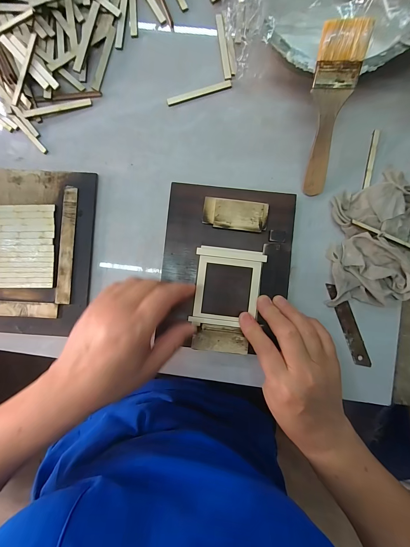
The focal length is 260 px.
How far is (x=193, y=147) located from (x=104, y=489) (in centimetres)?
35.1

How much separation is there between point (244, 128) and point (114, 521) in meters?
0.391

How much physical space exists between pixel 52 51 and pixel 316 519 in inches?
33.26

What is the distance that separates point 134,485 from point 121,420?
0.119 metres

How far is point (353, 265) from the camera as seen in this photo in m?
0.295

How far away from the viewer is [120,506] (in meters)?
0.194

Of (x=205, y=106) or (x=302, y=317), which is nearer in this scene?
(x=302, y=317)

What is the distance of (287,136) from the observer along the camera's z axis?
31.0cm

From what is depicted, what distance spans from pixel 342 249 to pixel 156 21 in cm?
35.7

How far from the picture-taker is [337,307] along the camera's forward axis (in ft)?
0.992

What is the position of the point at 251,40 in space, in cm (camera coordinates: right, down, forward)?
(4.6, -22.9, 25.1)

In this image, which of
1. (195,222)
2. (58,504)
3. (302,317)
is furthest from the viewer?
(195,222)

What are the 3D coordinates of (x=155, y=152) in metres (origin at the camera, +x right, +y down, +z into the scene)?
(-0.060, -0.148, 0.313)

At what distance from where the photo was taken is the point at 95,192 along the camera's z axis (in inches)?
12.21

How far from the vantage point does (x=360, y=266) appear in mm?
293

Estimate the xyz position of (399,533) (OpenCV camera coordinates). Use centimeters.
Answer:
(18.2, 24.4, 24.0)

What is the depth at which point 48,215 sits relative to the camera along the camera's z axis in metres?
0.304

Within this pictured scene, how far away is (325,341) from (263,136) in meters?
0.247

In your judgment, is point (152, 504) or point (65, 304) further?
point (65, 304)

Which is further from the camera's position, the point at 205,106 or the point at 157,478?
the point at 205,106

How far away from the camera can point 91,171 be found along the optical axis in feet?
1.019

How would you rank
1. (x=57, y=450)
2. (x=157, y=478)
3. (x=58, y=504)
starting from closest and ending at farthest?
(x=58, y=504) < (x=157, y=478) < (x=57, y=450)

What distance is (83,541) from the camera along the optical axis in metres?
0.166
